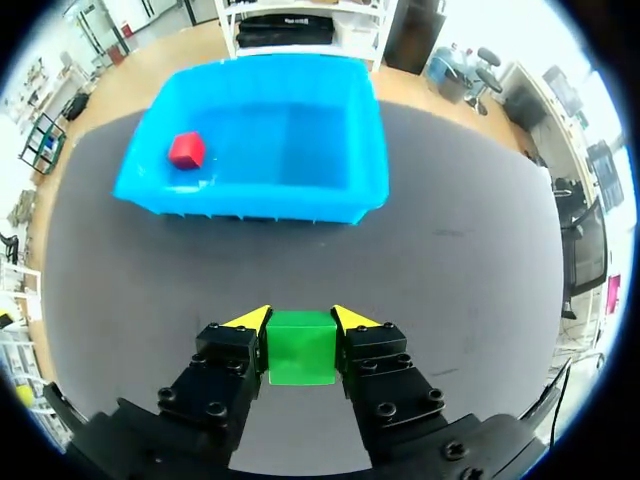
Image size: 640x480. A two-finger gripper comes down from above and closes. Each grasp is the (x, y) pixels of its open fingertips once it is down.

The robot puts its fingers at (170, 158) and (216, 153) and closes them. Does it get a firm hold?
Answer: No

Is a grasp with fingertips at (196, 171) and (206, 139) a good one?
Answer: Yes

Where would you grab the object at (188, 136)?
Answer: [[186, 185], [204, 129]]

